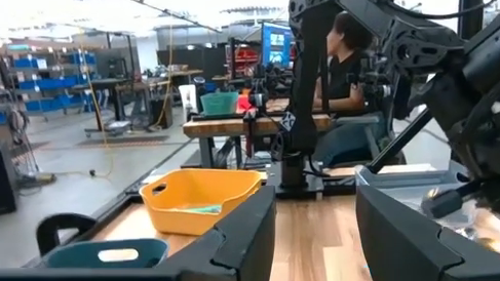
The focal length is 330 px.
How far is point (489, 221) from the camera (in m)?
0.583
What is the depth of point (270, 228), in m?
0.088
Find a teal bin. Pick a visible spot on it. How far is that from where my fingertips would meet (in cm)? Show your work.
Where the fingertips would meet: pixel (320, 201), depth ≈ 11.0 cm
Teal bin: pixel (76, 256), depth ≈ 40.7 cm
Forward = object depth - fingertip depth = 40.7 - 11.0 = 29.7 cm
Right of the fingertips ≈ -27.4 cm
Down from the fingertips ≈ 12.2 cm
Distance = sqrt(forward^2 + right^2 + down^2) = sqrt(29.7^2 + (-27.4)^2 + 12.2^2) = 42.2 cm
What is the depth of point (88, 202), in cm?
290.9
